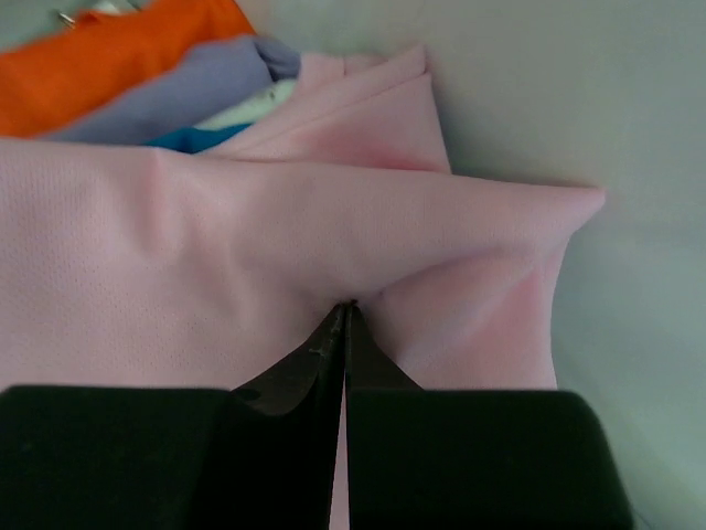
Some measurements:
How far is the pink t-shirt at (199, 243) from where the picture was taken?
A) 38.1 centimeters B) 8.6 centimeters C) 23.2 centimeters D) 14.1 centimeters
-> D)
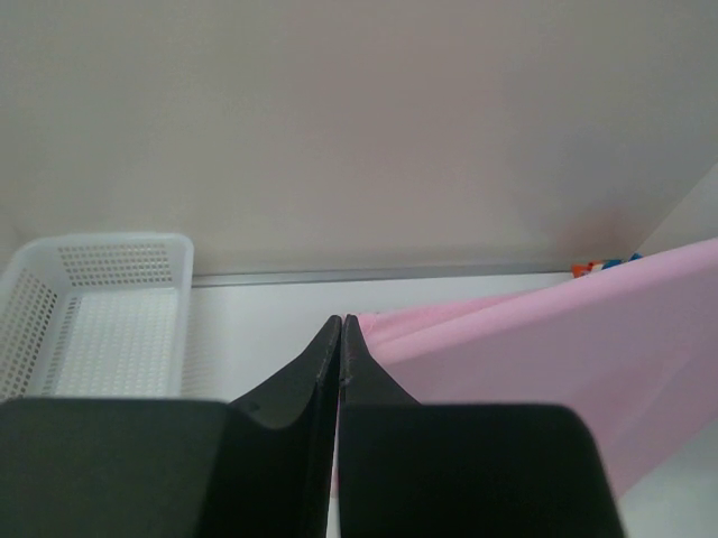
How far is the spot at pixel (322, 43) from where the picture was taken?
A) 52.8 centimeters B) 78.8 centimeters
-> A)
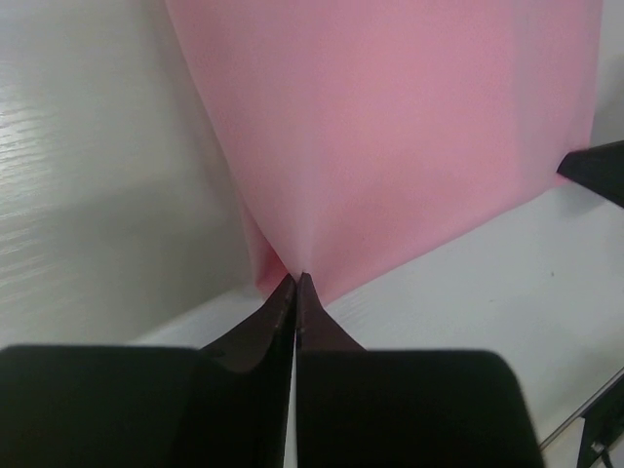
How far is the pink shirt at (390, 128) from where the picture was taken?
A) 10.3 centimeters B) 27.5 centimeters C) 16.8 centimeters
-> C)
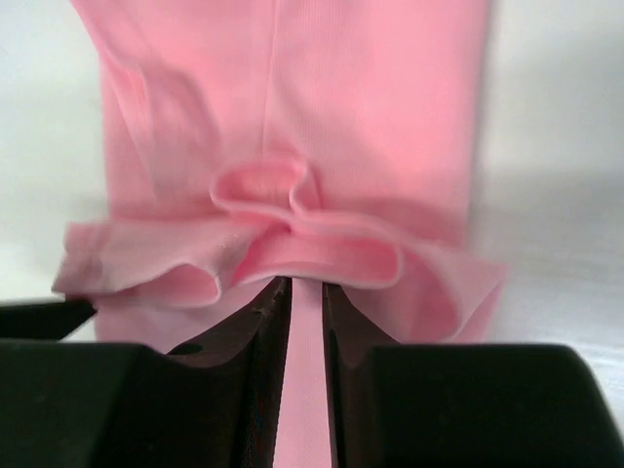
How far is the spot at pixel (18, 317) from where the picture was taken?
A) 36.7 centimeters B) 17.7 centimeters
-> B)
